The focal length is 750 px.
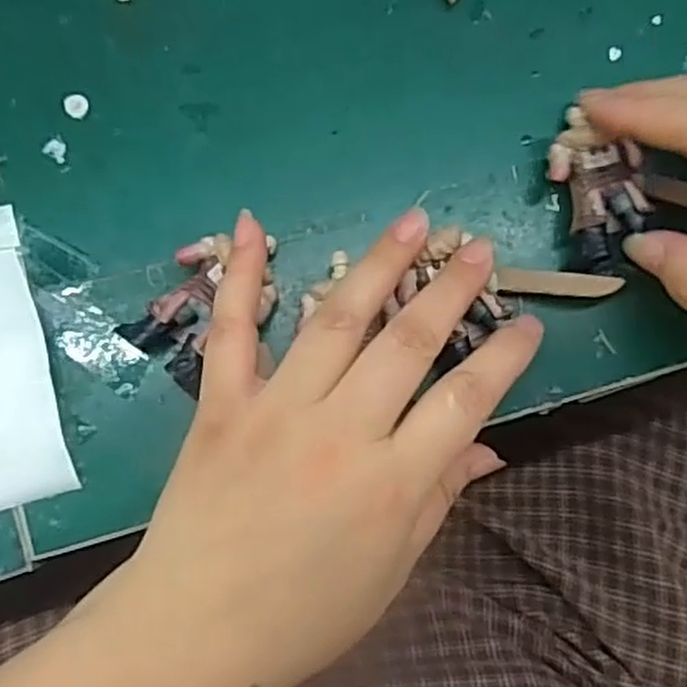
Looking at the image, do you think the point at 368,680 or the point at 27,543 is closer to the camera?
the point at 27,543

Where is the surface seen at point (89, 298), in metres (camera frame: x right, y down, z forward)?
(-0.091, -0.016, 0.271)

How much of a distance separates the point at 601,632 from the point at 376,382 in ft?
0.804

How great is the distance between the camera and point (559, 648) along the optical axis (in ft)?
1.253

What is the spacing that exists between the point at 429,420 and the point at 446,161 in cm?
11.4

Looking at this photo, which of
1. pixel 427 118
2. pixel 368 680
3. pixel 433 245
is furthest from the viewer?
pixel 368 680

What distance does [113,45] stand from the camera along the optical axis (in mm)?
284

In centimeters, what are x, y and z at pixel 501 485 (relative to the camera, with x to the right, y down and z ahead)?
(9.5, 8.5, 44.0)

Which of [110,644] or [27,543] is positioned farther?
[27,543]

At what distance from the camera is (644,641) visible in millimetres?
382

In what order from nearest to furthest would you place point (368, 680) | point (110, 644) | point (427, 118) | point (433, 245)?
point (110, 644) → point (433, 245) → point (427, 118) → point (368, 680)

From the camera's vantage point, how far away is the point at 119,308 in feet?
0.890

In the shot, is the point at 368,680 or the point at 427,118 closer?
the point at 427,118

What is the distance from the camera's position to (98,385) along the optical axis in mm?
268

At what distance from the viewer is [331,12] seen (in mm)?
289

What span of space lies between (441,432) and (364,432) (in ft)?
0.078

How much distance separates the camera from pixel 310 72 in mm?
285

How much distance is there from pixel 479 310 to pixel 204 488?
0.370 feet

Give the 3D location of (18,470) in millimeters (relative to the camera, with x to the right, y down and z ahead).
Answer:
(-109, 43, 256)

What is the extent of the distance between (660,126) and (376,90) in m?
0.105

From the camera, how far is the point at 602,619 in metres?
0.384

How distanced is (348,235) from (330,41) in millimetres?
76

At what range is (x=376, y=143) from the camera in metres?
0.283
